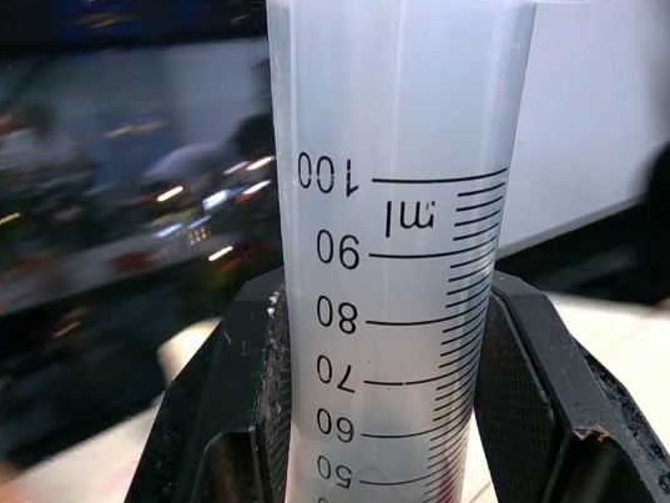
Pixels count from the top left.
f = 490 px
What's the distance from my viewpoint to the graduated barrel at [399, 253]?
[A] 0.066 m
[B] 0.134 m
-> A
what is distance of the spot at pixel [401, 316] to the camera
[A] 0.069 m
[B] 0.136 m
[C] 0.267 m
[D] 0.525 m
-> A
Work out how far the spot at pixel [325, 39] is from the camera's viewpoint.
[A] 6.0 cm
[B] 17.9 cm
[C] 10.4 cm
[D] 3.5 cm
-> A
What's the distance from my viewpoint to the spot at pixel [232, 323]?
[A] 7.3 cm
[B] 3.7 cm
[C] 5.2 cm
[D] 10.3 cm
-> A
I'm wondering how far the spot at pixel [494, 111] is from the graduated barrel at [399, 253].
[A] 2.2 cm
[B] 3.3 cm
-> A
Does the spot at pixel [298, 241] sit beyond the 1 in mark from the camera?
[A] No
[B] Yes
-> B
